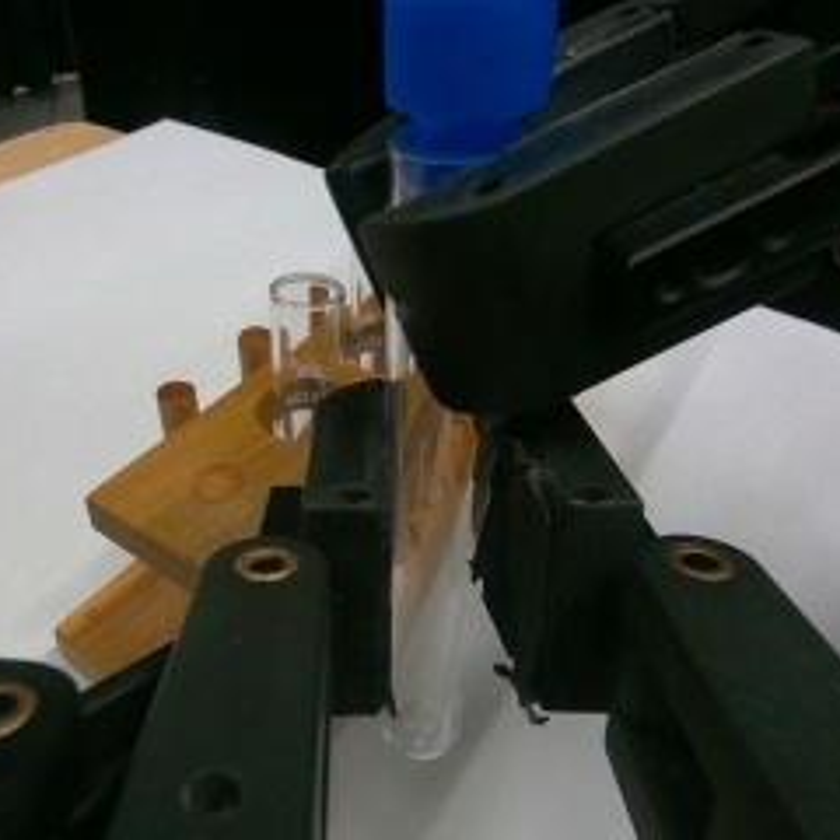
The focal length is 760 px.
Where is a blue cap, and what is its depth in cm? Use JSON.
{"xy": [474, 47], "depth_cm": 6.2}
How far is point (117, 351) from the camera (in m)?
0.318
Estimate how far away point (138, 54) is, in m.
1.267
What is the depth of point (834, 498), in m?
0.274
